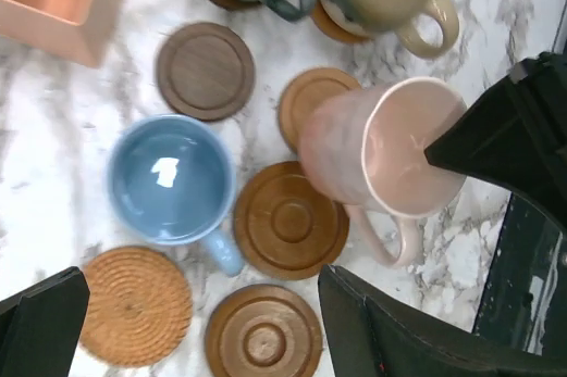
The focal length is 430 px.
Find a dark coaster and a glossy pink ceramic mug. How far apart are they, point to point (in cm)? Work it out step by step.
Dark coaster: pixel (205, 67), depth ≈ 38.2 cm
Glossy pink ceramic mug: pixel (422, 108), depth ≈ 28.4 cm
Gap in the image plane ≈ 16.2 cm
Depth gap = 38.2 - 28.4 = 9.8 cm
Straight-line distance = √(gap in the image plane² + depth gap²) = √(16.2² + 9.8²) = 18.9 cm
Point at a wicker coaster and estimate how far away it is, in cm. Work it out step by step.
Position in the image: (139, 304)
Edges: (134, 365), (140, 246)
Size in pixels = √((140 - 134)² + (365 - 246)²) = 119 px
Physical size ≈ 10.5 cm
Distance from the camera = focal length · physical size / size in pixels = 430 · 10.5 / 119 = 37.9 cm
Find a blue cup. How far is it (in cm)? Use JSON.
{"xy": [171, 174], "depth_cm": 37.5}
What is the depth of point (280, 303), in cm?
39.2
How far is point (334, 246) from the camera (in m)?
0.396
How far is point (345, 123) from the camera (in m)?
0.271
